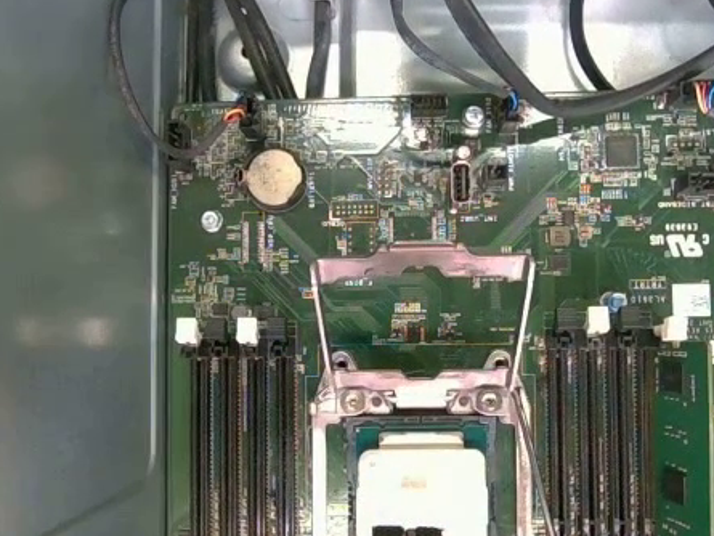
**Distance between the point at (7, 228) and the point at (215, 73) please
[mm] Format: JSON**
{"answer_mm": 132}

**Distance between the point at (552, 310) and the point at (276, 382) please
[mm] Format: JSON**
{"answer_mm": 99}

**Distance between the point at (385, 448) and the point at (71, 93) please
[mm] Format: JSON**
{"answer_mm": 143}

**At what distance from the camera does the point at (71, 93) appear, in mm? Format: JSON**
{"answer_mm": 176}

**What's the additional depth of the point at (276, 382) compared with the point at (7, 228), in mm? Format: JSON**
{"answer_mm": 77}

